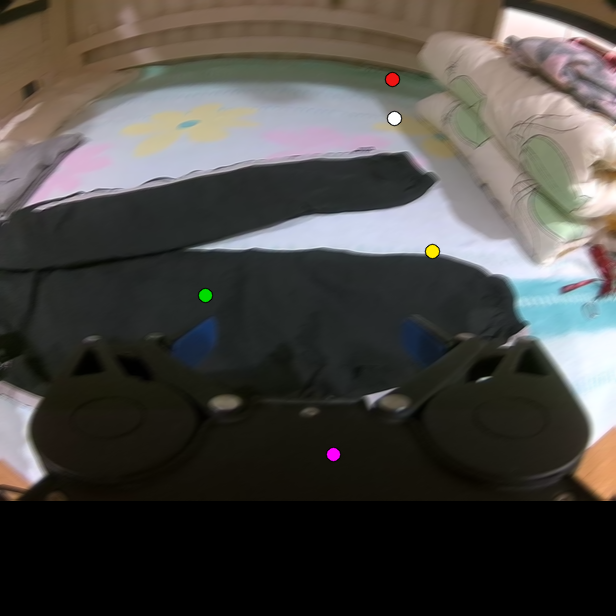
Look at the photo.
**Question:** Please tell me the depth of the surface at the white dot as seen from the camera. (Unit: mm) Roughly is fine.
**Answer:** 662

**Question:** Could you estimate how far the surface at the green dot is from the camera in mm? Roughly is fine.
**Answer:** 254

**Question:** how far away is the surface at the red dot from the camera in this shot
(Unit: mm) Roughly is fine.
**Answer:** 953

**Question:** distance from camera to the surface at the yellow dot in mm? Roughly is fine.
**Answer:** 347

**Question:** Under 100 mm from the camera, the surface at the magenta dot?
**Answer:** Yes

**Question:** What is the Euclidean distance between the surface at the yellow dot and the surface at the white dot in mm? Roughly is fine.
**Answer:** 475

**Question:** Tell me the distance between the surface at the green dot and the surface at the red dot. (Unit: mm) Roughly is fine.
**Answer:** 1102

